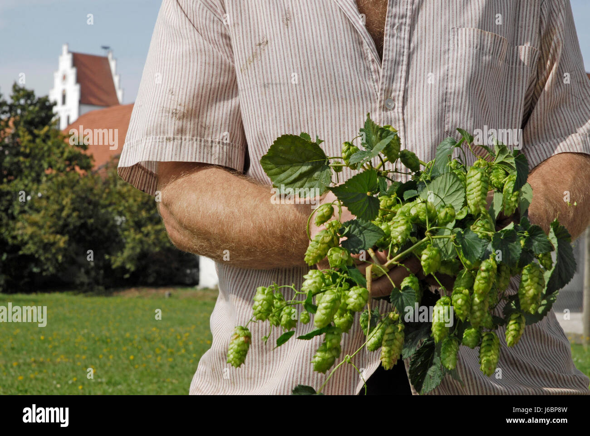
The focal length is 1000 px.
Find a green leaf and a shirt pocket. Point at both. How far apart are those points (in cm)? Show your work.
Green leaf: pixel (561, 259), depth ≈ 121.7 cm
Shirt pocket: pixel (487, 81), depth ≈ 150.3 cm
Offset in the image plane ≈ 25.8 cm
Depth offset = 150.3 - 121.7 = 28.6 cm
Total distance = √(offset in the image plane² + depth offset²) = √(25.8² + 28.6²) = 38.5 cm
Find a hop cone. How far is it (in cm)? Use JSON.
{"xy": [531, 288], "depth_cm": 112.6}
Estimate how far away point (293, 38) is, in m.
1.474
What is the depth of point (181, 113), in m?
1.517
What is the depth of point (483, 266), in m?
1.105
